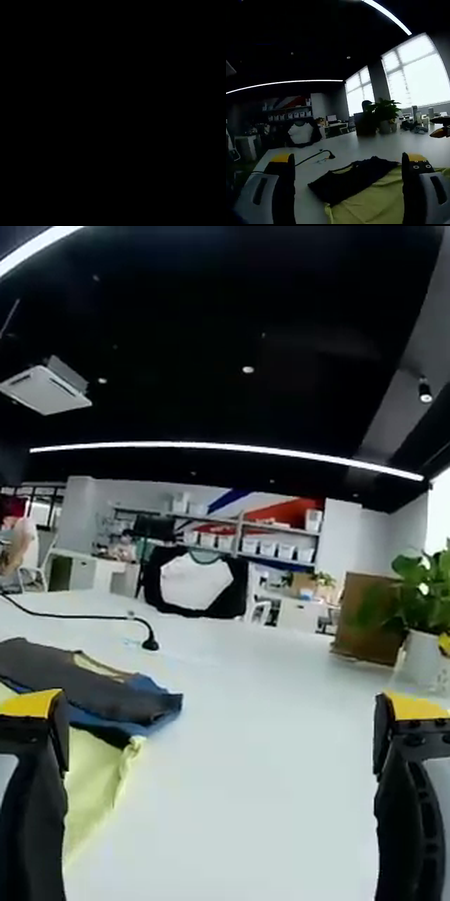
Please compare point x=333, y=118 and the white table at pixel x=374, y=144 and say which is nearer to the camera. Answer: the white table at pixel x=374, y=144
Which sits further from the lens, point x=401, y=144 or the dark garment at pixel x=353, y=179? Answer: point x=401, y=144
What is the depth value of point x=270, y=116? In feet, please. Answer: 14 feet
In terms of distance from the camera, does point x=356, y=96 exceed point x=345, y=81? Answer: nope
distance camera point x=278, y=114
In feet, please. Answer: 15 feet
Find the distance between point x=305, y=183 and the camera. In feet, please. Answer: 1 foot
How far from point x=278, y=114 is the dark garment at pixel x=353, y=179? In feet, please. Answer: 17 feet
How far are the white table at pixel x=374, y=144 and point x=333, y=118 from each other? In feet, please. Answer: 10 feet
